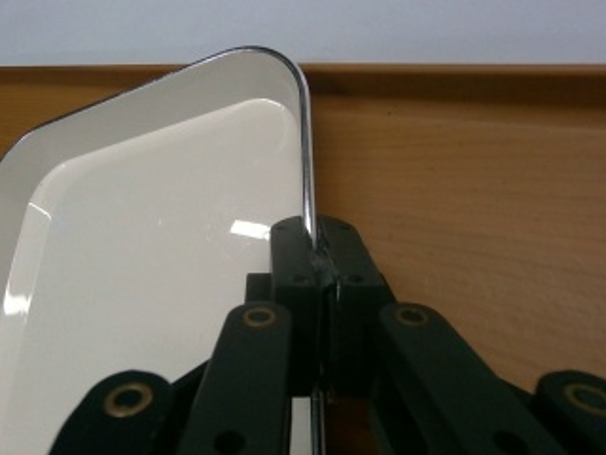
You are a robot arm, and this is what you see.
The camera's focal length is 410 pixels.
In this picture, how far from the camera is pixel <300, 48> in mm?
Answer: 157 mm
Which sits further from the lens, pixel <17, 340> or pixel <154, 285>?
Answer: pixel <17, 340>
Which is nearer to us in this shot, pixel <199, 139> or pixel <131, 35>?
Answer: pixel <199, 139>
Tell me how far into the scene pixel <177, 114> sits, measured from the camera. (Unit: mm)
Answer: 158 mm
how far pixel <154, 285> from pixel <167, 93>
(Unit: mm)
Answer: 72 mm
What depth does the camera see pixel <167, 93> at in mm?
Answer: 150 mm
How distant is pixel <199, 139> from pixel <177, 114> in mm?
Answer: 17 mm
